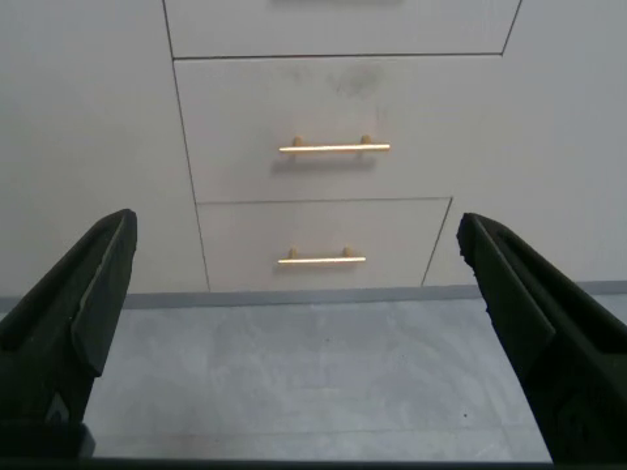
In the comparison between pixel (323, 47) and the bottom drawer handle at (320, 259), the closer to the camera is pixel (323, 47).
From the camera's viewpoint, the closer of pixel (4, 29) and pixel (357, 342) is pixel (4, 29).
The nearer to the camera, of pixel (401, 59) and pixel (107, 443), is pixel (401, 59).
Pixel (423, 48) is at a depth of 531 mm.
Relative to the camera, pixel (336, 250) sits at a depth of 771 mm.
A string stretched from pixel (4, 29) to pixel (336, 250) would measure 571 mm.
